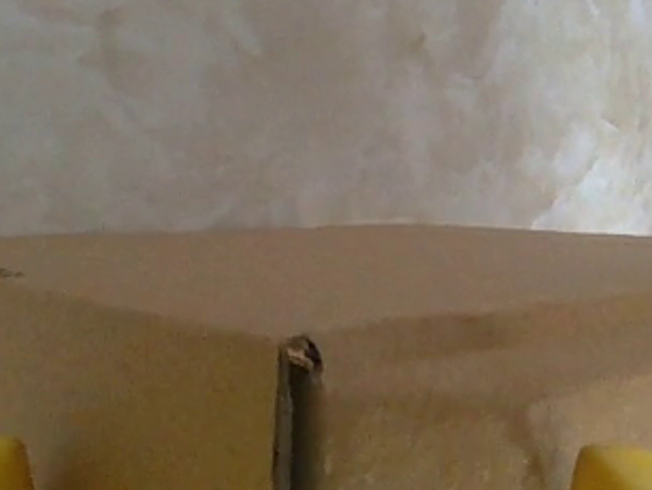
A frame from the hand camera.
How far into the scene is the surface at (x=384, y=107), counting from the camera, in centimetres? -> 30.7
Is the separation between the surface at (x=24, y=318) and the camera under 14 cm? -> yep
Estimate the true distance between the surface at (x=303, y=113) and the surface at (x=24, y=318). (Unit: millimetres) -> 183
